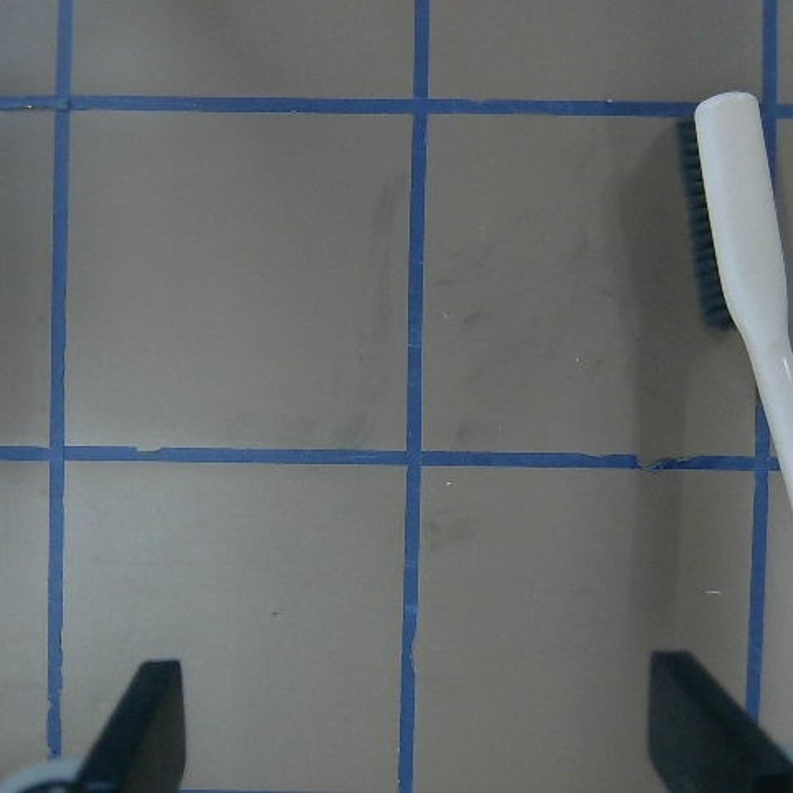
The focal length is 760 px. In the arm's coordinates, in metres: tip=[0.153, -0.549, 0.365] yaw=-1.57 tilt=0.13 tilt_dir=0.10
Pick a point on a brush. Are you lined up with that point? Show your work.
Brush: at (739, 263)
Spot straight below the gripper: (382, 499)
Gap right in the picture ≈ 0.220 m
Gap up in the picture ≈ 0.149 m
Picture right, in the arm's axes = (cos(yaw), sin(yaw)) = (cos(-1.57), sin(-1.57)) = (0.001, -1.000)
Picture up, in the arm's axes = (-sin(yaw), cos(yaw)) = (1.000, 0.001)
Move = gap right · picture right + gap up · picture up = 0.220 · (0.001, -1.000) + 0.149 · (1.000, 0.001) = (0.149, -0.220) m
Target = tip + move = (0.153, -0.549) + (0.149, -0.220) = (0.302, -0.769) m
Distance to move = √(0.149² + (-0.220)²) = 0.266 m
Lined up (within 0.02 m)? 0.266 ≥ 0.02, so no
